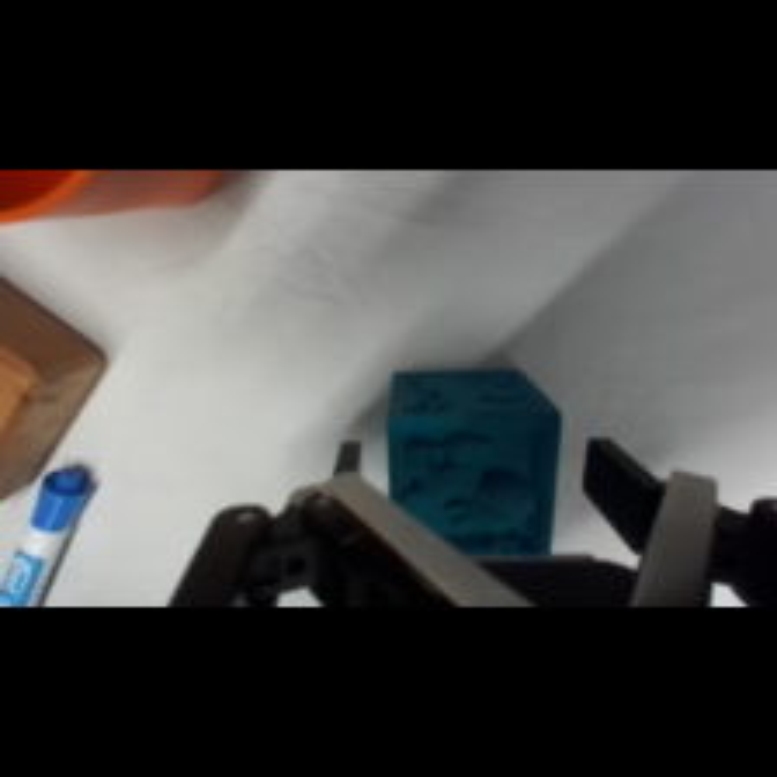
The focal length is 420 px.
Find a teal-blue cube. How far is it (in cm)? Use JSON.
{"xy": [473, 456], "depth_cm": 13.6}
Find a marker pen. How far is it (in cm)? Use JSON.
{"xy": [67, 494], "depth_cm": 18.8}
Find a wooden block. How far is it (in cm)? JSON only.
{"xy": [50, 369], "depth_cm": 15.5}
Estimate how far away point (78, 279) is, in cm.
17.2
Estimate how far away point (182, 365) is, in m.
0.181
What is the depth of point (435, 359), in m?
0.176
